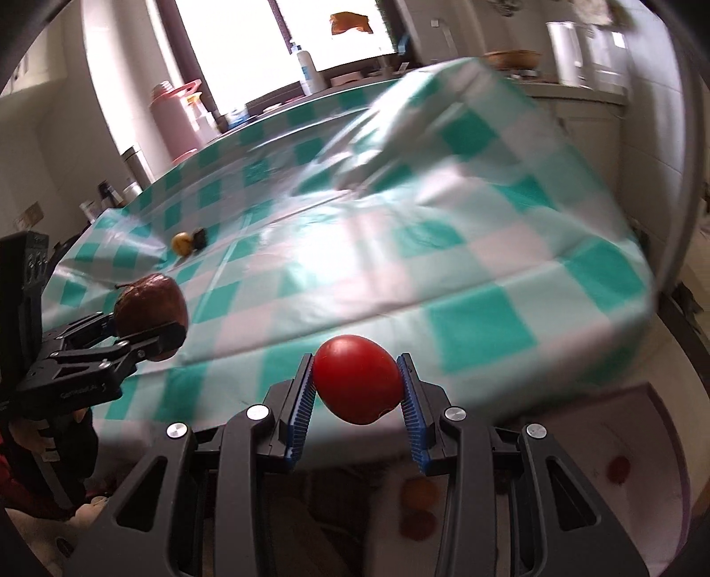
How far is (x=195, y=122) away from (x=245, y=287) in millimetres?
792

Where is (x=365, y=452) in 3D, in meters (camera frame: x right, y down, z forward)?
(0.004, 0.081, 0.123)

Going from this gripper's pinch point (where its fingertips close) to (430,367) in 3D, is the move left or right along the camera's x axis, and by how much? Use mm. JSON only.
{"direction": "right", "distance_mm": 39}

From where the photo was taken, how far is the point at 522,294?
155 millimetres

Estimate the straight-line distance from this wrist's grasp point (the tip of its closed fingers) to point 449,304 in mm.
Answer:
78

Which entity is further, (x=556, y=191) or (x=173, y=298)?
(x=556, y=191)

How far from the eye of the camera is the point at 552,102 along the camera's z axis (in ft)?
1.631

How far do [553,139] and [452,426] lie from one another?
284 mm

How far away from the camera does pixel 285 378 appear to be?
0.164 meters

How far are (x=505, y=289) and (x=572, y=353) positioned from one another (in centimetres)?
6.4

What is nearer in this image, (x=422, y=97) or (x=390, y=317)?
(x=390, y=317)

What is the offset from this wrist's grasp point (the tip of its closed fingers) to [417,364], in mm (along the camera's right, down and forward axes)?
(32, 2, 17)

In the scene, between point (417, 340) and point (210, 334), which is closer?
point (417, 340)

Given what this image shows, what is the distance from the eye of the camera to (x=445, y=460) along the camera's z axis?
63mm

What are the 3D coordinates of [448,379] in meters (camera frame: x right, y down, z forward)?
(0.048, 0.045, 0.133)

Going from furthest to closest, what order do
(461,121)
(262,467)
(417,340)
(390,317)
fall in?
(461,121)
(390,317)
(417,340)
(262,467)

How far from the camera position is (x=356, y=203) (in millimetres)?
336

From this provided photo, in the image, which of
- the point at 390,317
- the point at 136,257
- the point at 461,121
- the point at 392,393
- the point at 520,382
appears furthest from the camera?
the point at 136,257

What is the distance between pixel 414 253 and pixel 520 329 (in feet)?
0.362

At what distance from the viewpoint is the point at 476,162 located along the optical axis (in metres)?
0.258

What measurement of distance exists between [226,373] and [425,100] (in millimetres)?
383

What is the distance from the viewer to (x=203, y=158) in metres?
0.493

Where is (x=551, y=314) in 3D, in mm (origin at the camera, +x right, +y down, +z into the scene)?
(119, 12, 137)

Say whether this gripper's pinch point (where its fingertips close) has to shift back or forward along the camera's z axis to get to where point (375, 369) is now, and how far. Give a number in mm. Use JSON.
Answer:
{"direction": "back", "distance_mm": 29}

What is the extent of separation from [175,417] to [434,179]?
1.112 ft

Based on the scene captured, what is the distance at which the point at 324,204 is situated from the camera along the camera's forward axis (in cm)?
36.9

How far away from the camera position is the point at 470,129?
257 millimetres
